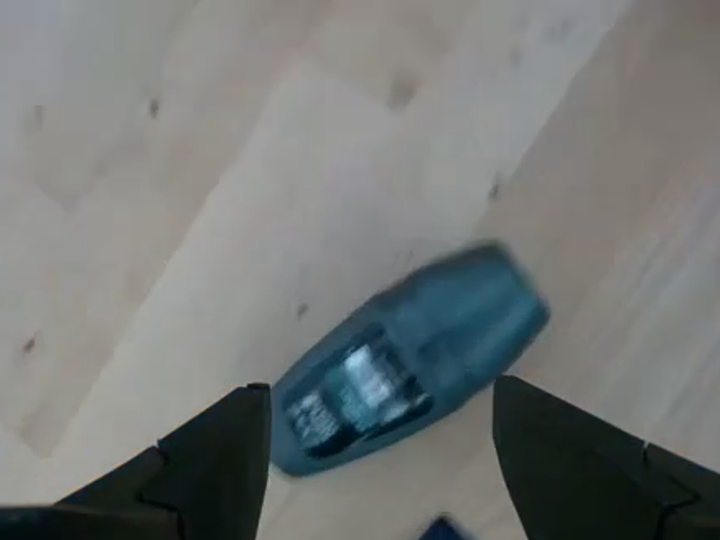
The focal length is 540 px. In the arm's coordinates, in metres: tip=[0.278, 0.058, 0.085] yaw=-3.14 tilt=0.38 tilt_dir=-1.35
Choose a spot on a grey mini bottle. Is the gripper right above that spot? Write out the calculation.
Grey mini bottle: at (411, 379)
Spot straight below the gripper: (378, 367)
Error right in the picture ≈ 0.010 m
Error up in the picture ≈ -0.003 m
Picture right, in the arm's axes = (cos(yaw), sin(yaw)) = (cos(-3.14), sin(-3.14)) = (-1.000, -0.002)
Picture up, in the arm's axes = (-sin(yaw), cos(yaw)) = (0.002, -1.000)
Move = error right × picture right + error up × picture up = 0.010 × (-1.000, -0.002) + (-0.003) × (0.002, -1.000) = (-0.010, 0.003) m
Target = tip + move = (0.278, 0.058) + (-0.010, 0.003) = (0.268, 0.061) m
Distance to move = √((-0.010)² + 0.003²) = 0.010 m
Lined up (within 0.02 m)? 0.010 < 0.02, so yes
